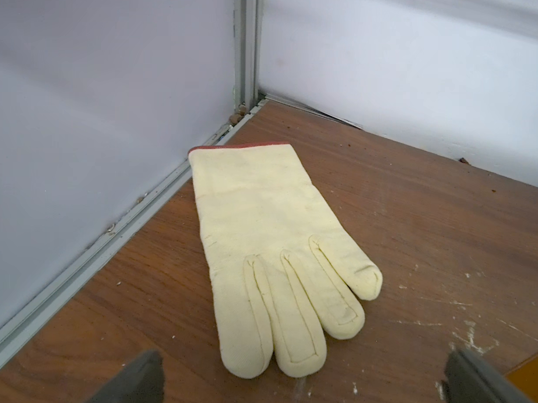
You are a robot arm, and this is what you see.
1. Is my end effector aligned on the cream glove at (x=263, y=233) inside 0.04 meters? (yes/no)
no
